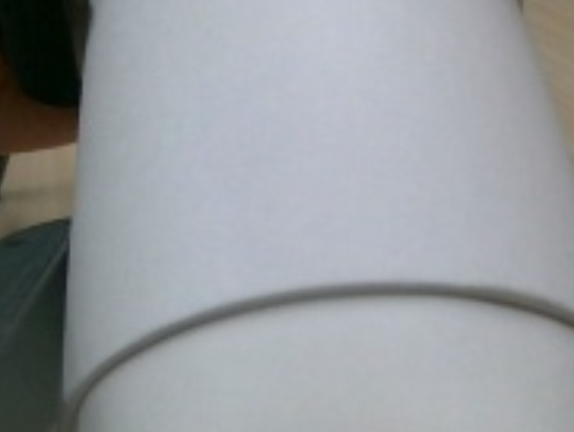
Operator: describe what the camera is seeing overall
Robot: A smooth white, rounded object fills most of the view, with a curved greyish rim line crossing its lower part. On the left edge there are a black item, an orange-brown patch and a dark green shape. Bits of a pale tan surface show in the background.
Operator: How far from the camera would you say point [458, 77] is?
Robot: It's about 71 millimetres away.
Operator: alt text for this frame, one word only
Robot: Close-up
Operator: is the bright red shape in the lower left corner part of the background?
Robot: The shape in the lower left corner is dark green, not bright red.
Operator: Camera distance of point [483, 150]?
Robot: 67 millimetres.
